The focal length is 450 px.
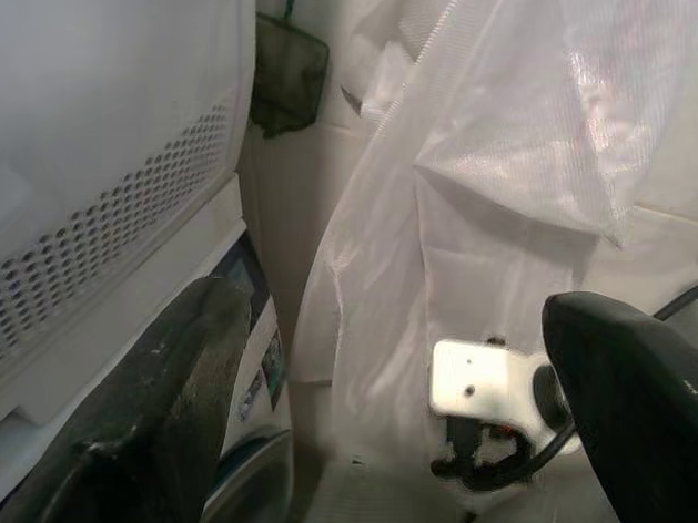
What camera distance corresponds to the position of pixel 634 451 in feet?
0.223

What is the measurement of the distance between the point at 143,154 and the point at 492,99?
0.199 metres

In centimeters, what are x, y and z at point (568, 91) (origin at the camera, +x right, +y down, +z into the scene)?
(12.3, -9.5, 24.9)

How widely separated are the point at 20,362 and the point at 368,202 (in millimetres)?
250

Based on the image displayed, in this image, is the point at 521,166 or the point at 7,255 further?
the point at 521,166

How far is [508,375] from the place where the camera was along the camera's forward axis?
23.4cm

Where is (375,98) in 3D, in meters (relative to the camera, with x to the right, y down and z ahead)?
(0.021, -0.129, 0.355)

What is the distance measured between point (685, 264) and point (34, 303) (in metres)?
0.418

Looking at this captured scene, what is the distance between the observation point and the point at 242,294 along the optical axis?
0.302 feet

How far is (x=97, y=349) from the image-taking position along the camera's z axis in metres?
0.268

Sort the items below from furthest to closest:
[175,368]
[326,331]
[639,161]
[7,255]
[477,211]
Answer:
1. [326,331]
2. [477,211]
3. [639,161]
4. [7,255]
5. [175,368]

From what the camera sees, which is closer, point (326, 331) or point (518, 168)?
point (518, 168)

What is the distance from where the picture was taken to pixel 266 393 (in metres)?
0.444

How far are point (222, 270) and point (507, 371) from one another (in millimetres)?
232

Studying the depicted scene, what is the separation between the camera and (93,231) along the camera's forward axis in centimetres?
21.2

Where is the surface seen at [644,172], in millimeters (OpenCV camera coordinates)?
(159, -48, 240)

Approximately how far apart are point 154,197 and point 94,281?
54mm

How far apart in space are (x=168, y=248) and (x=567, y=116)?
25.3 centimetres

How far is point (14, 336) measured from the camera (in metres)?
0.199

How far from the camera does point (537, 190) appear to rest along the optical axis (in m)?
0.273

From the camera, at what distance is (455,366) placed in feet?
0.806

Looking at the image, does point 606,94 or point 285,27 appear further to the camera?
point 285,27

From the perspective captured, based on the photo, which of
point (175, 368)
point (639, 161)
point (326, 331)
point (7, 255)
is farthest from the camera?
point (326, 331)
